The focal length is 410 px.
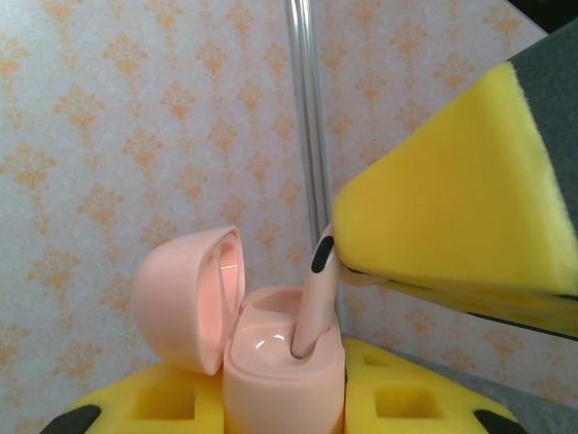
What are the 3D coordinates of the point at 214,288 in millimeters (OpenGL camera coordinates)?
(-14, -14, -78)

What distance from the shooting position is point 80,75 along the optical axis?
48.1 cm

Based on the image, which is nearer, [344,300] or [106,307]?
[106,307]

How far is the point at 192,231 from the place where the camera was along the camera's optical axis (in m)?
0.62

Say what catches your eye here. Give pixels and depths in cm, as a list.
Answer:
- lid [188,299]: 5.9 cm

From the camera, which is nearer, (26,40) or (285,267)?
(26,40)

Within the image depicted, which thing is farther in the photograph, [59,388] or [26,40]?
[59,388]

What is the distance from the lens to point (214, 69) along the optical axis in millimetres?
626

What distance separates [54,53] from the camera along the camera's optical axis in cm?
45.7

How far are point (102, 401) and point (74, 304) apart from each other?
503mm

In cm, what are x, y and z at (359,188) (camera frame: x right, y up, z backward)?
(1.3, 0.5, -7.4)

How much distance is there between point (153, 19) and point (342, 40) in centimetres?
33.1

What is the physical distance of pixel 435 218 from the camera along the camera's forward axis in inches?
2.53

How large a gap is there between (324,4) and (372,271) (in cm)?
75.8

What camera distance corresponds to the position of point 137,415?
2.46 inches

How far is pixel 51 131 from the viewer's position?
0.46m

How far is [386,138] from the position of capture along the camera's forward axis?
0.70 metres

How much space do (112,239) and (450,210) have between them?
53.2cm
